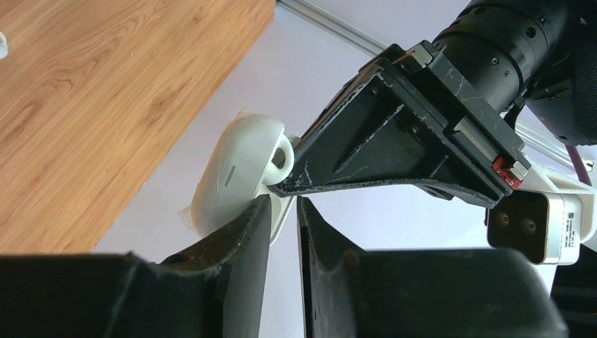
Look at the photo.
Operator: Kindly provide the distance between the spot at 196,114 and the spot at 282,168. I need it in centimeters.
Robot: 62.0
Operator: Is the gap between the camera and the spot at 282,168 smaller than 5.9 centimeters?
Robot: No.
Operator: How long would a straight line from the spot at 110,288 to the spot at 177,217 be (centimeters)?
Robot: 65.5
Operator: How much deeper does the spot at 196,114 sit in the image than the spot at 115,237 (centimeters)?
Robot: 10.1
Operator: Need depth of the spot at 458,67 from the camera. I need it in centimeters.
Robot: 16.2
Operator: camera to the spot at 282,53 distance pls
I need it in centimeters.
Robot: 80.4
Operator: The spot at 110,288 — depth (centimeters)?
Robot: 3.4
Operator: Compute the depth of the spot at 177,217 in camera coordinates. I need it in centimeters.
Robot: 64.1
